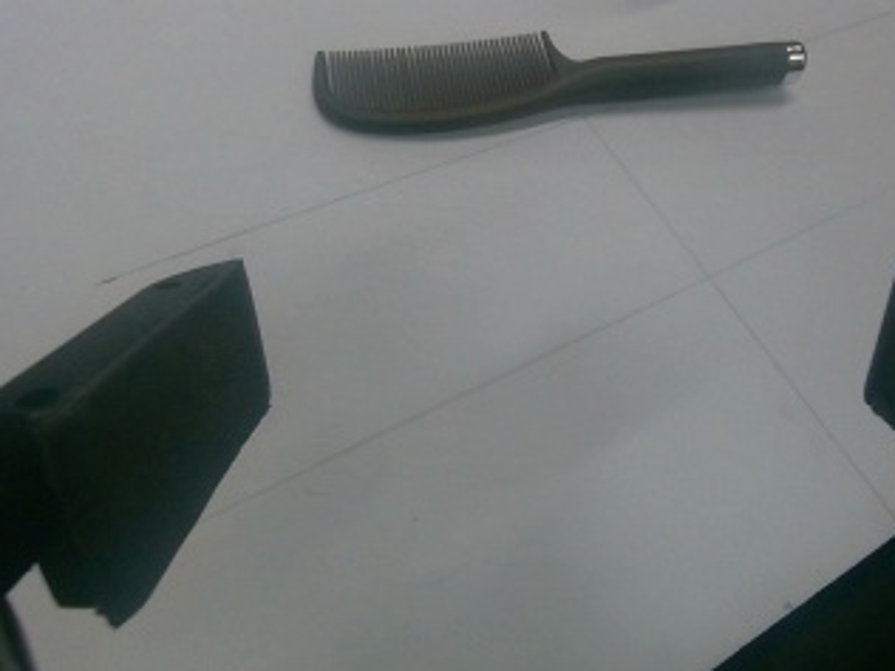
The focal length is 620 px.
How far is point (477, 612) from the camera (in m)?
0.170
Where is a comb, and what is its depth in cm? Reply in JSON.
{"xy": [454, 86], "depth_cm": 26.2}
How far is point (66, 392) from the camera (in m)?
0.057
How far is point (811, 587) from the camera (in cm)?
18.5
